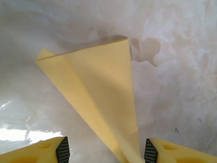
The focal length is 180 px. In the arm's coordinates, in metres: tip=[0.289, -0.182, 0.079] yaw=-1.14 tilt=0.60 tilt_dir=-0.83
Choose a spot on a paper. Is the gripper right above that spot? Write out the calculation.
Paper: at (100, 88)
Going straight down, the gripper lands at: (62, 102)
Offset right in the image ~ 0.035 m
Offset up in the image ~ 0.006 m
Image right, in the arm's axes = (cos(yaw), sin(yaw)) = (cos(-1.14), sin(-1.14)) = (0.418, -0.909)
Image up, in the arm's axes = (-sin(yaw), cos(yaw)) = (0.909, 0.418)
Move = offset right * image right + offset up * image up = 0.035 * (0.418, -0.909) + 0.006 * (0.909, 0.418) = (0.020, -0.029) m
Goal = tip + move = (0.289, -0.182) + (0.020, -0.029) = (0.309, -0.211) m
Distance to move = sqrt(0.020**2 + (-0.029)**2) = 0.035 m
Lined up (within 0.02 m)? 0.035 >= 0.02, so no
